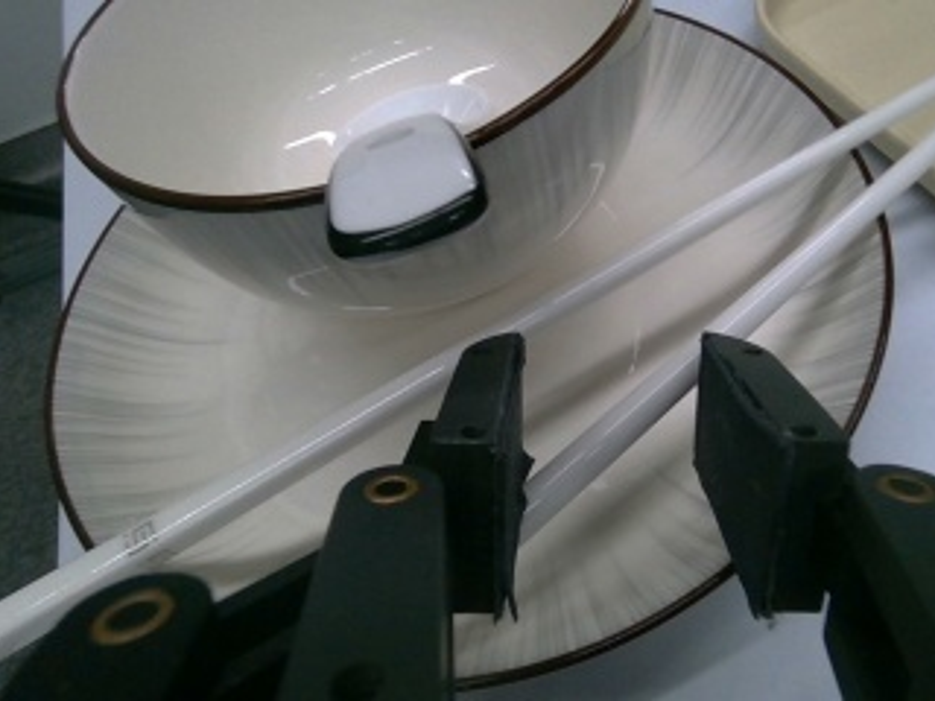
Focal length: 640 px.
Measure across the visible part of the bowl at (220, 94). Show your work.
Real span ≈ 9.4 cm
Edge pixels: (80, 156), (620, 156)
Apparent span = 620 - 80 = 540 px
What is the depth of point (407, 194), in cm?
6.6
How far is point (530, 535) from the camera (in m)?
0.13
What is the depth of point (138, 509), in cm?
12.8
